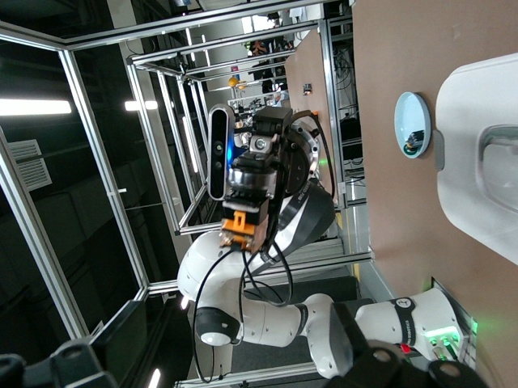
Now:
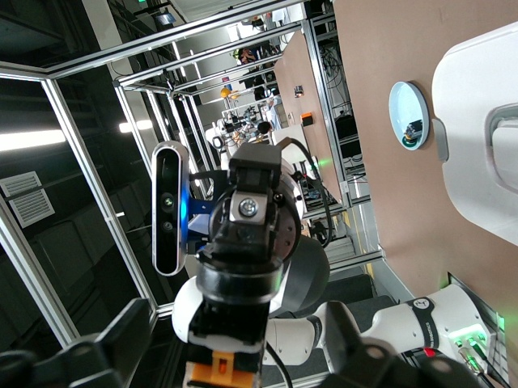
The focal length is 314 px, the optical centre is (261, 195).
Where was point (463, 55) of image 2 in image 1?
[467, 76]
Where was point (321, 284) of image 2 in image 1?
moved
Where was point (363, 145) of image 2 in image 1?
[365, 148]
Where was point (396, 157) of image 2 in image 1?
[396, 163]
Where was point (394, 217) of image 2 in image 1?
[387, 220]
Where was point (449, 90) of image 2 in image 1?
[451, 106]
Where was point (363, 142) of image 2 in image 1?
[365, 146]
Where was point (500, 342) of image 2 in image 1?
[471, 344]
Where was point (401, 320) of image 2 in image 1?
[383, 316]
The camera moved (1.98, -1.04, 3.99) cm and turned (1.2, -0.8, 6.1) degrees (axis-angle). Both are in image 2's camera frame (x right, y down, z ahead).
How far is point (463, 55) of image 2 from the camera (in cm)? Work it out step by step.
Match in image 1: (467, 76)
Lens distortion: small
Without the rotation = (467, 76) rotated by (-1.2, 0.8, -6.1) degrees = (458, 61)
Parallax in y = 61 - 55 = 6 px, too small to triangulate
Depth: about 35.9 cm
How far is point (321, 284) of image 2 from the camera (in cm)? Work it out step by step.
Match in image 1: it moved, so can't triangulate
Depth: about 37.6 cm
